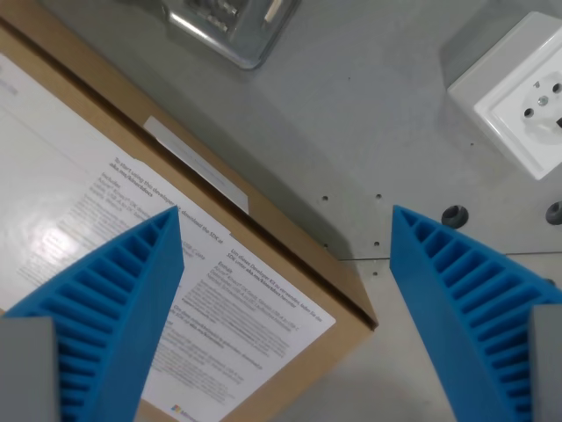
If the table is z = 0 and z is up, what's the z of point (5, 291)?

Around 5.6 cm.

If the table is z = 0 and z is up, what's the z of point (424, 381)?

Around 0.0 cm.

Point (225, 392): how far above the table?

Around 6.0 cm.

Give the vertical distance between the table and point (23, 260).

Around 5.6 cm.

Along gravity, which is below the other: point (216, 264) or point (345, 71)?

Point (345, 71).

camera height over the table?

Around 32.8 cm.

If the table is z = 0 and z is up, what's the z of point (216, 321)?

Around 6.1 cm.

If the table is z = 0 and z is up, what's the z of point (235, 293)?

Around 6.0 cm.

